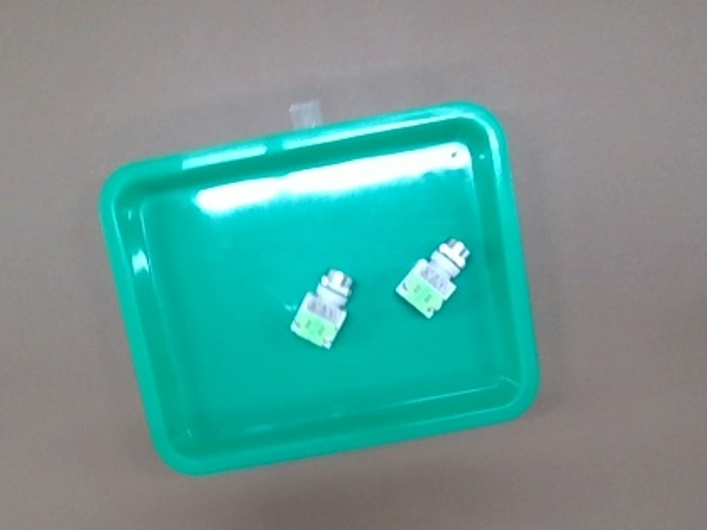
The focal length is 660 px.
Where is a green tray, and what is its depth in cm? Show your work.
Location: (142, 320)
Endpoints: (125, 326), (523, 254)
Size in the image = √((523 − 125)² + (326 − 254)²) = 404 px
True size ≈ 33.0 cm
Distance from the camera = focal length × true size / size in the image = 660 × 33.0 / 404 = 53.9 cm
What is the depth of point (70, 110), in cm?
53.9
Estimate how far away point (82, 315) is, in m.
0.57
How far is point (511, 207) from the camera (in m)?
0.53
